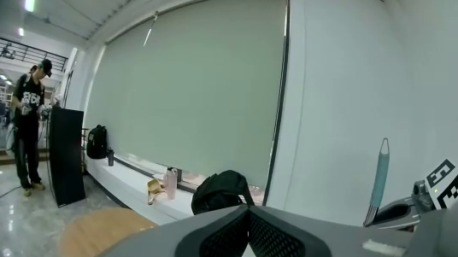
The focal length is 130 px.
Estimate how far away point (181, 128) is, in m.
1.067
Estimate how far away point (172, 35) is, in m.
1.066
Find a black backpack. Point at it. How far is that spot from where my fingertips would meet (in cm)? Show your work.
Where the fingertips would meet: at (253, 204), depth: about 11.0 cm
Black backpack: at (220, 191), depth: about 73.0 cm
Ahead = object depth - fingertip depth = 73.0 - 11.0 = 62.0 cm
Right of the fingertips: about -15.4 cm
Down from the fingertips: about 22.3 cm
Straight-line distance = sqrt(ahead^2 + right^2 + down^2) = sqrt(62.0^2 + (-15.4)^2 + 22.3^2) = 67.7 cm
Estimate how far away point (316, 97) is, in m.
0.654
